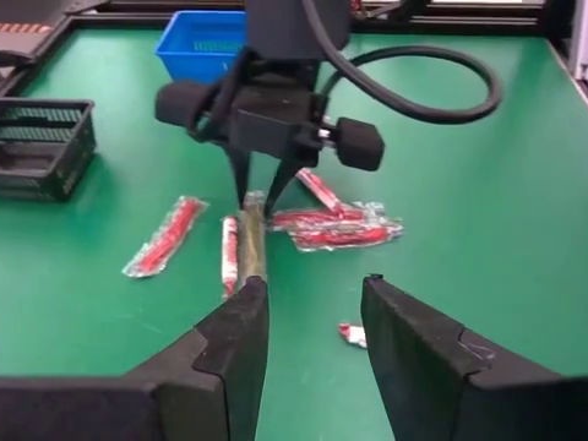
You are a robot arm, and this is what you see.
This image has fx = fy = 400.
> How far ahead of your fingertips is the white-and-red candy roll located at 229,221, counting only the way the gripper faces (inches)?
9.6 in
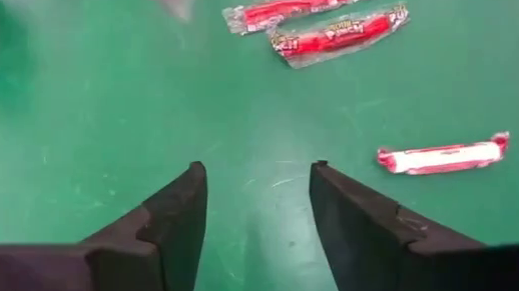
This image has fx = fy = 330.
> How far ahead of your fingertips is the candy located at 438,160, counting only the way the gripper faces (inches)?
2.8 in
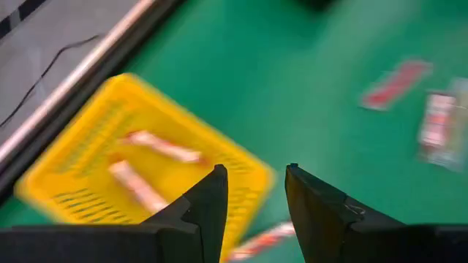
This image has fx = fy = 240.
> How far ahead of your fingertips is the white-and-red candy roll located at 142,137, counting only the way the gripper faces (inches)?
4.5 in
